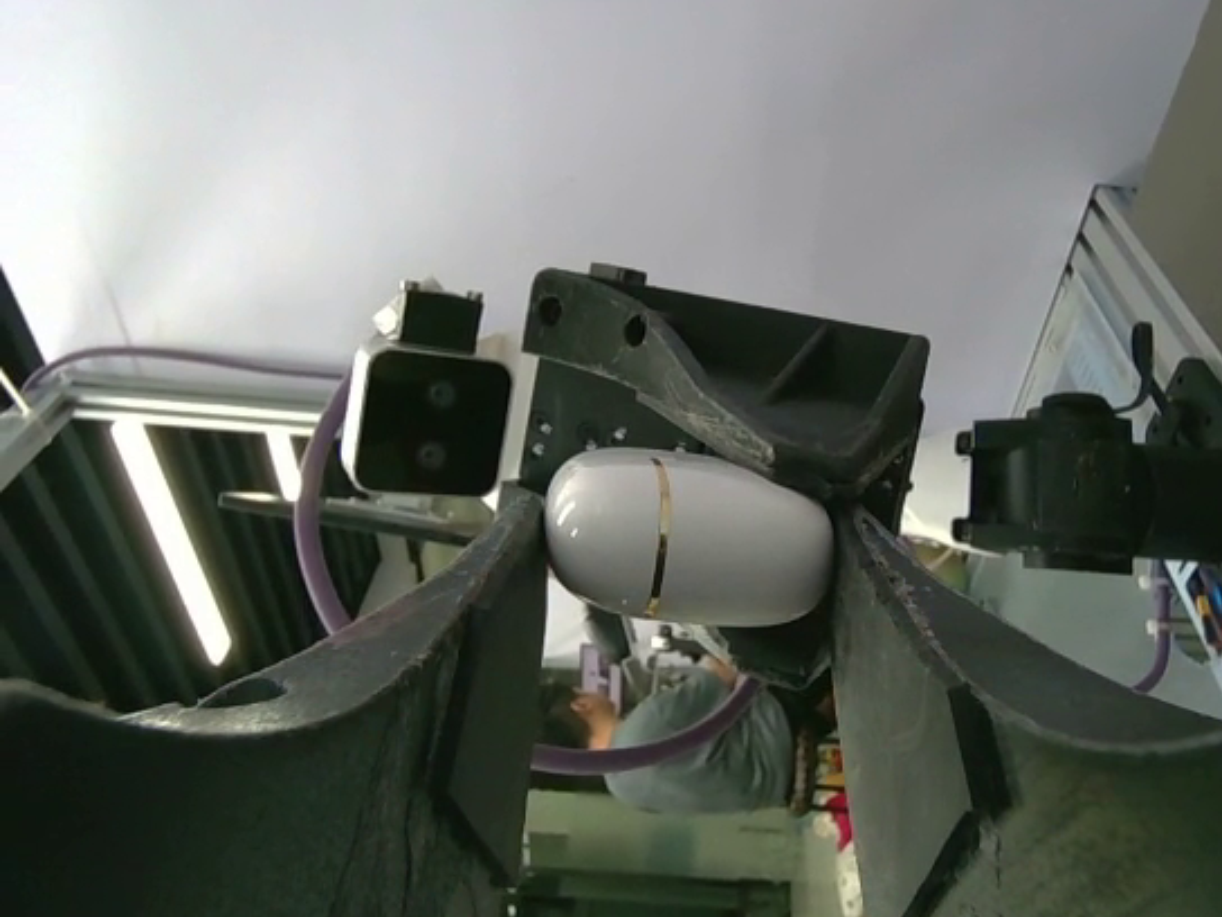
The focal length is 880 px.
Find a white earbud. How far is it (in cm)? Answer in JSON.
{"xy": [677, 536], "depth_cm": 12.3}
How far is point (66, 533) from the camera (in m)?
2.534
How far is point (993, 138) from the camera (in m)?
0.668
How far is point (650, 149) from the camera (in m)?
0.680
